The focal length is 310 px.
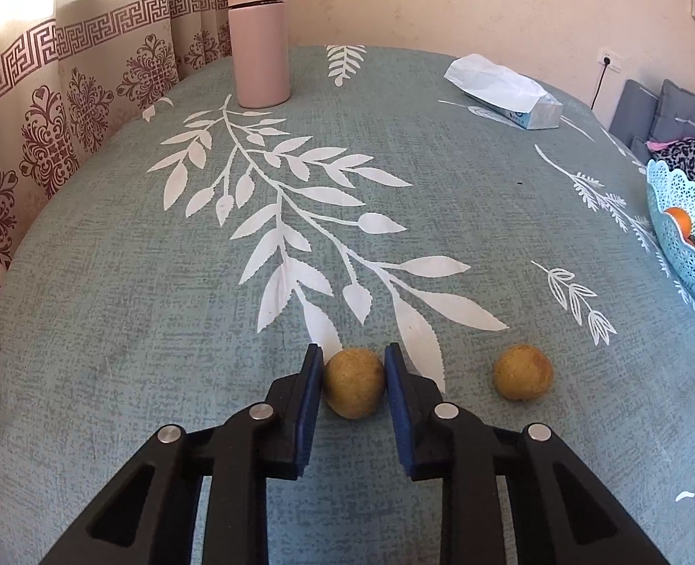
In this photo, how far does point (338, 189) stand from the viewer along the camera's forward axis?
0.674ft

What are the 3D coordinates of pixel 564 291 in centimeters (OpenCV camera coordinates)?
(13.7, 0.7, 16.0)

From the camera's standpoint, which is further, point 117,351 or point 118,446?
point 117,351

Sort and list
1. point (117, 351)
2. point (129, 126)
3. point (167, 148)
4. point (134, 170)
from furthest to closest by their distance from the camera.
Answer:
point (129, 126) → point (167, 148) → point (134, 170) → point (117, 351)

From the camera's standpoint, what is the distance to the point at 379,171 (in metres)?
0.220

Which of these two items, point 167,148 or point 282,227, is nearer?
point 282,227

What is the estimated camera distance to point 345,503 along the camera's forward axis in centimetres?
9.4

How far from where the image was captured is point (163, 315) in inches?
5.50

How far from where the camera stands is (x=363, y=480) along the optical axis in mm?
100

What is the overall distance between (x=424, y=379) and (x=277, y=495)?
0.071m

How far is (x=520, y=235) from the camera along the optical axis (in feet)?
0.618

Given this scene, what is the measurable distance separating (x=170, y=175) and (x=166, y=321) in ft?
0.427

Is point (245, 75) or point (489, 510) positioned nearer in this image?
point (489, 510)

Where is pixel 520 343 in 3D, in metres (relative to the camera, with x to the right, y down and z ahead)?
(0.089, 0.032, 0.140)

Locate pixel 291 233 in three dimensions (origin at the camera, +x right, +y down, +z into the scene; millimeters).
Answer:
(-33, -29, 179)

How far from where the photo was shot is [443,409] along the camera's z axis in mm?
79

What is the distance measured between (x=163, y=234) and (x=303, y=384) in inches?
5.66

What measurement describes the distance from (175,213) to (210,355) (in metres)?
0.110

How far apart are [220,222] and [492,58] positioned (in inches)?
50.76

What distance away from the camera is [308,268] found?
0.163 metres

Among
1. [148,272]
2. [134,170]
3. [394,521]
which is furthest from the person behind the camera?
[134,170]

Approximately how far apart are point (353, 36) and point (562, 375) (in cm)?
119.1

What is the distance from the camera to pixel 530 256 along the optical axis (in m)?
0.177
